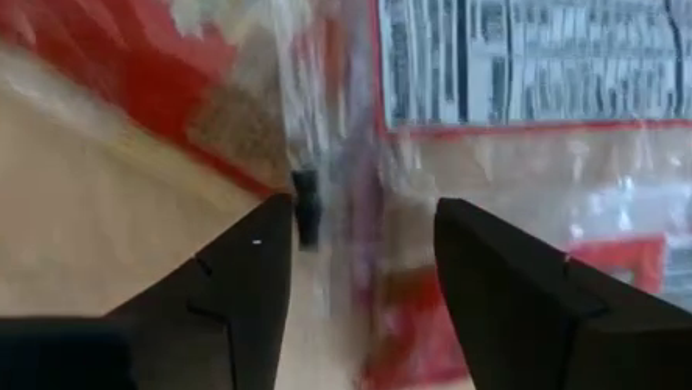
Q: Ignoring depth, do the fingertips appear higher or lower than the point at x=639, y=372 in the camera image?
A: The fingertips are higher in the camera image.
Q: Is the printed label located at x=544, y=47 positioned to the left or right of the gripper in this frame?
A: Pretty sure it's right.
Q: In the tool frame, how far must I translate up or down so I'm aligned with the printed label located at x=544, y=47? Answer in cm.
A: It's 3.2 cm up in the gripper's frame.
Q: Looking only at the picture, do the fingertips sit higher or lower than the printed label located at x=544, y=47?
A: The fingertips are lower in the picture.
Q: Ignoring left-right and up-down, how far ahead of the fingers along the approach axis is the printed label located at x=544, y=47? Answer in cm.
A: Approx. 1.9 cm.
